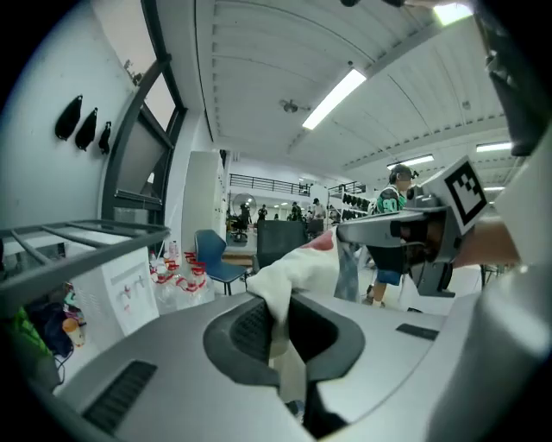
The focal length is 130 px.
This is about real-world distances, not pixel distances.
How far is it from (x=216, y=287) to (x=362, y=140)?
3.85 metres

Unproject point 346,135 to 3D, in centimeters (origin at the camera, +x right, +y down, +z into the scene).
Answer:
(144.9, -184.0, 228.1)

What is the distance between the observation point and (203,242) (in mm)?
1212

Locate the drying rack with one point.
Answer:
(87, 230)

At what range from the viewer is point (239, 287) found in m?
1.67

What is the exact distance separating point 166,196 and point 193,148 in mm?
791

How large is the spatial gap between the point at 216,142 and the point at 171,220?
2.25m

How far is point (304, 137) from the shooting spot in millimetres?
2378

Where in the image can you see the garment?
(290, 271)

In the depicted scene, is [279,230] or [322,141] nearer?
[279,230]

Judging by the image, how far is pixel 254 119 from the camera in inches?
83.45

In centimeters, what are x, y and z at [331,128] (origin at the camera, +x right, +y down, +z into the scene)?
(105.9, -186.4, 213.6)

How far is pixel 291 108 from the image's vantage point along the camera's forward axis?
1.42 metres

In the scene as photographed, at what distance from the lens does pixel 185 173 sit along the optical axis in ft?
4.80

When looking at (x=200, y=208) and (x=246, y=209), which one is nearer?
(x=200, y=208)

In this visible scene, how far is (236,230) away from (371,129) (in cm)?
489.3

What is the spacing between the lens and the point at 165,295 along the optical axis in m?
0.68

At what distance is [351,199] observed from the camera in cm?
317.1

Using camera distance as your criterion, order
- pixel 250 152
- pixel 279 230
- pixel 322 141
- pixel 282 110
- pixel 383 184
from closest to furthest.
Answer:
1. pixel 279 230
2. pixel 282 110
3. pixel 322 141
4. pixel 250 152
5. pixel 383 184
